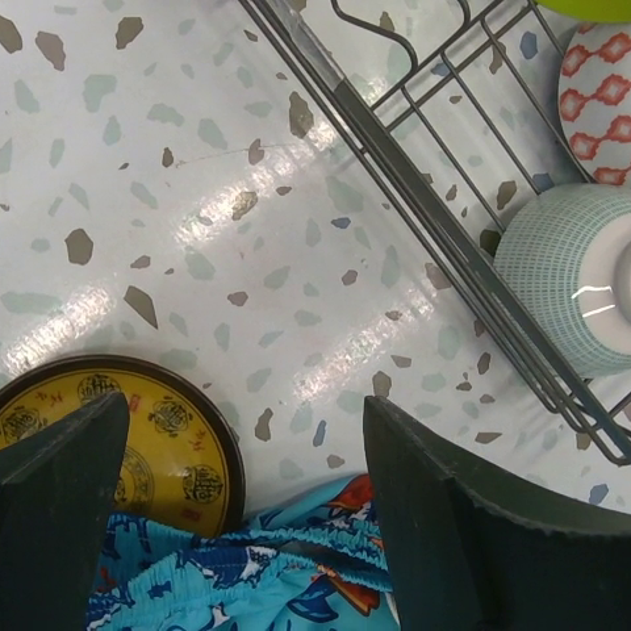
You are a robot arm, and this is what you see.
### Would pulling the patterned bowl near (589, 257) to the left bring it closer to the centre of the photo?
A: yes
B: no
A

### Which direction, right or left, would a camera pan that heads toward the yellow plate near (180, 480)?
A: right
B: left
B

